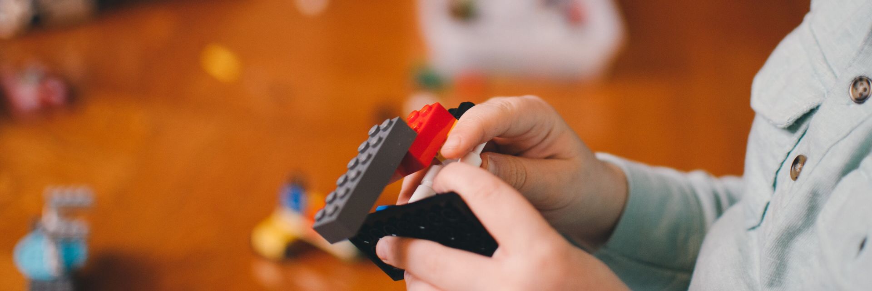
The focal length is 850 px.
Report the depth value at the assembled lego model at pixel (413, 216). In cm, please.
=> About 26.2 cm.
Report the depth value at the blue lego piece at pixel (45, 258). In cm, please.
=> About 44.4 cm.
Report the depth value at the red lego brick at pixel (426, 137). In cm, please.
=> About 27.6 cm.
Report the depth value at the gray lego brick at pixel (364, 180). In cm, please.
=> About 25.7 cm.
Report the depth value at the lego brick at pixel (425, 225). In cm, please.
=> About 26.5 cm.
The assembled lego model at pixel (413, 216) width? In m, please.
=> About 0.056 m.
